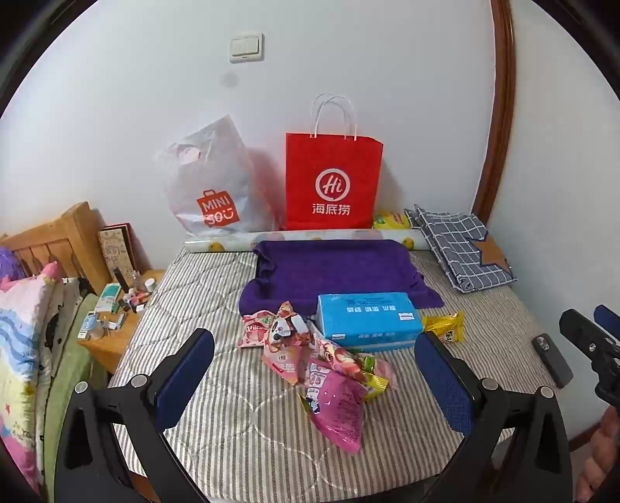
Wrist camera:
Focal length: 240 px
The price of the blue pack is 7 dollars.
Which sits further from the lens, the purple towel located at (333, 271) or point (473, 343)?
Answer: The purple towel located at (333, 271).
Give me the direct distance from the striped mattress located at (233, 426) to the purple towel located at (333, 271). A rough figure will do.
Answer: 37 centimeters.
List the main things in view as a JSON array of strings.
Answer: ["white plastic bag", "red paper bag", "purple cloth", "blue pack", "snack packets", "checked fabric item", "black remote-like object", "striped mattress", "wooden bedside table", "wall switch", "gripper jaws"]
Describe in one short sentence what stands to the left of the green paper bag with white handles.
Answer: The paper bag with white handles is red, not green, and a white plastic bag stands to its left.
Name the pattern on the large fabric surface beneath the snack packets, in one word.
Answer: Striped
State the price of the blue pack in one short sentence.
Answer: The blue pack costs 7 dollars.
